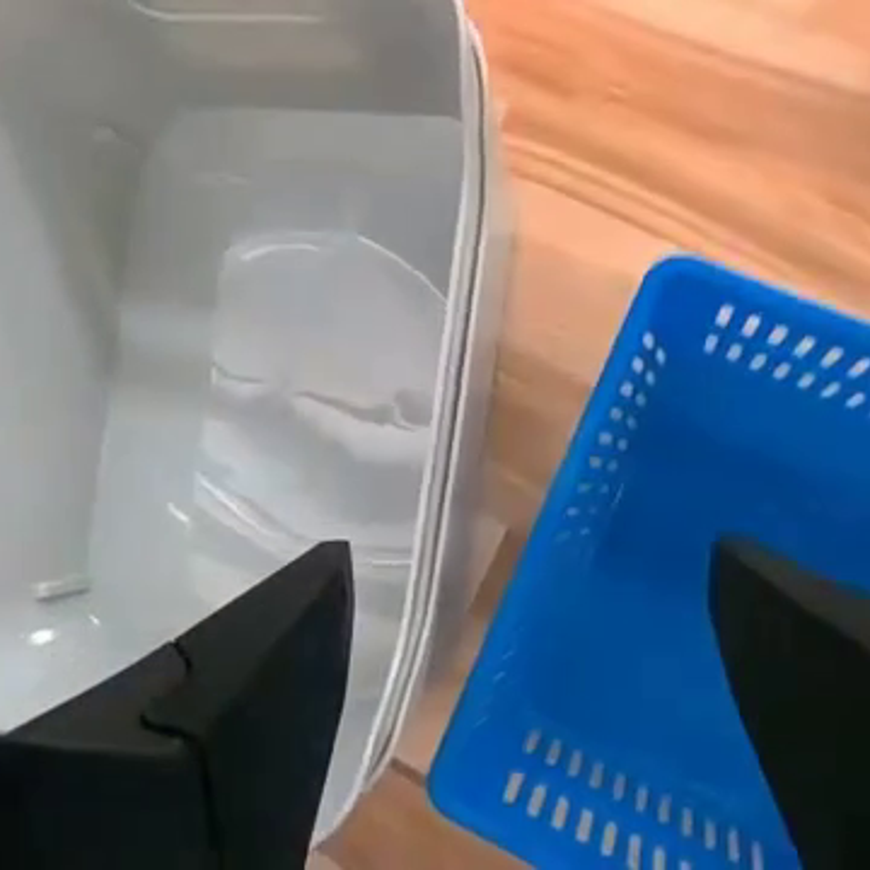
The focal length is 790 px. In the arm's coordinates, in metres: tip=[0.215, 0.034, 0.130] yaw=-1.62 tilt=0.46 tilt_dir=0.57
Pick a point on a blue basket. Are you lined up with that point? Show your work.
Blue basket: at (663, 544)
Spot straight below the gripper: (626, 499)
Error right in the picture ≈ 0.012 m
Error up in the picture ≈ -0.014 m
Picture right, in the arm's axes = (cos(yaw), sin(yaw)) = (cos(-1.62), sin(-1.62)) = (-0.049, -0.999)
Picture up, in the arm's axes = (-sin(yaw), cos(yaw)) = (0.999, -0.049)
Move = error right × picture right + error up × picture up = 0.012 × (-0.049, -0.999) + (-0.014) × (0.999, -0.049) = (-0.015, -0.011) m
Goal = tip + move = (0.215, 0.034) + (-0.015, -0.011) = (0.200, 0.023) m
Distance to move = √((-0.015)² + (-0.011)²) = 0.019 m
Lined up (within 0.02 m)? 0.019 < 0.02, so yes
